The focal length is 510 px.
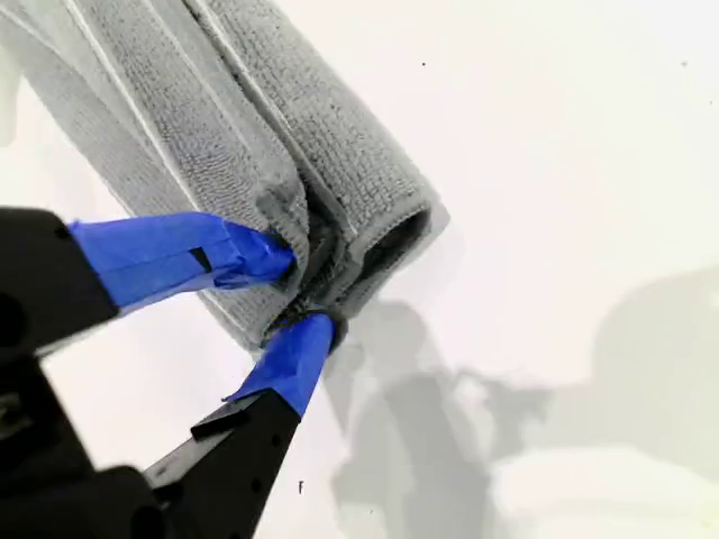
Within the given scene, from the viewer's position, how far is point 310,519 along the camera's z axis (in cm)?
17.6

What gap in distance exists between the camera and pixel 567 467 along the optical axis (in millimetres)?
136

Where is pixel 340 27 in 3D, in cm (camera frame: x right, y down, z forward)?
(-0.7, -7.2, 15.3)

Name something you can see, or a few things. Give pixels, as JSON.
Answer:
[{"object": "towel", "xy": [202, 102]}]

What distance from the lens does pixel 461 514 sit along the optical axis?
151 millimetres

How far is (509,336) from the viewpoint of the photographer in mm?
137

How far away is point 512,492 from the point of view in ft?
0.471

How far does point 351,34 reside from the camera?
0.498 ft

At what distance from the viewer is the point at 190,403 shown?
0.612 ft

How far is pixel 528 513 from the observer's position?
0.466ft
